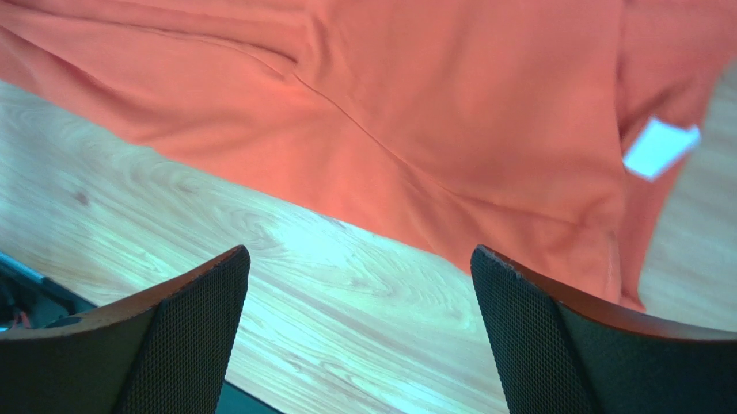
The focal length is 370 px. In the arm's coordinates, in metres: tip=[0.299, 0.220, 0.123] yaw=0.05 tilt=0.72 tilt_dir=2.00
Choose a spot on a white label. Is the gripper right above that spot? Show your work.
White label: pixel (664, 142)
Where the gripper would land: (414, 196)
Offset right in the picture ≈ 0.135 m
Offset up in the picture ≈ 0.037 m
Picture right, in the arm's axes = (cos(yaw), sin(yaw)) = (cos(0.05), sin(0.05)) = (0.999, 0.050)
Picture up, in the arm's axes = (-sin(yaw), cos(yaw)) = (-0.050, 0.999)
Move = offset right × picture right + offset up × picture up = 0.135 × (0.999, 0.050) + 0.037 × (-0.050, 0.999) = (0.133, 0.044) m
Target = tip + move = (0.299, 0.220) + (0.133, 0.044) = (0.432, 0.264) m
Distance to move = √(0.133² + 0.044²) = 0.140 m
Lined up (within 0.02 m)? 0.140 ≥ 0.02, so no
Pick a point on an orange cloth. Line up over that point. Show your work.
Orange cloth: pixel (433, 118)
Where the gripper would land: (414, 196)
Offset right in the picture ≈ 0.012 m
Offset up in the picture ≈ 0.051 m
Picture right, in the arm's axes = (cos(yaw), sin(yaw)) = (cos(0.05), sin(0.05)) = (0.999, 0.050)
Picture up, in the arm's axes = (-sin(yaw), cos(yaw)) = (-0.050, 0.999)
Move = offset right × picture right + offset up × picture up = 0.012 × (0.999, 0.050) + 0.051 × (-0.050, 0.999) = (0.009, 0.052) m
Target = tip + move = (0.299, 0.220) + (0.009, 0.052) = (0.308, 0.272) m
Distance to move = √(0.009² + 0.052²) = 0.053 m
Lined up before moving (within 0.02 m)? 0.053 ≥ 0.02, so no
